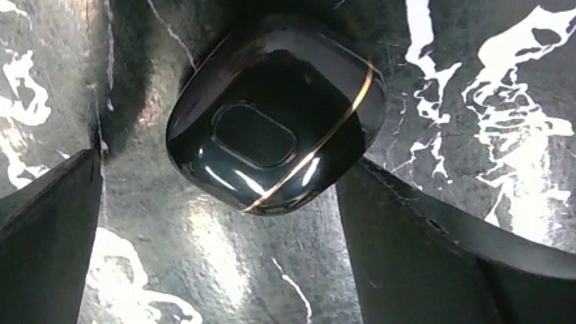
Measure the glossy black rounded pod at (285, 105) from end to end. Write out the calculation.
Actual size ≈ 5.0 cm
Edge pixels: (212, 195), (340, 38)
Apparent size = sqrt((340 - 212)^2 + (195 - 38)^2) = 203 px
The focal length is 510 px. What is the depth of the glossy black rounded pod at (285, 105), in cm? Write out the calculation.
Depth = focal length * actual size / apparent size = 510 * 5.0 / 203 = 12.6 cm
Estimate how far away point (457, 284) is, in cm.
7.3
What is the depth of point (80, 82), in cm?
14.0
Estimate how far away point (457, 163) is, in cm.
15.0
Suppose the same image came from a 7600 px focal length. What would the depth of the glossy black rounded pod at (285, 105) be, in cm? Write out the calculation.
Depth = focal length * actual size / apparent size = 7600 * 5.0 / 203 = 187.2 cm
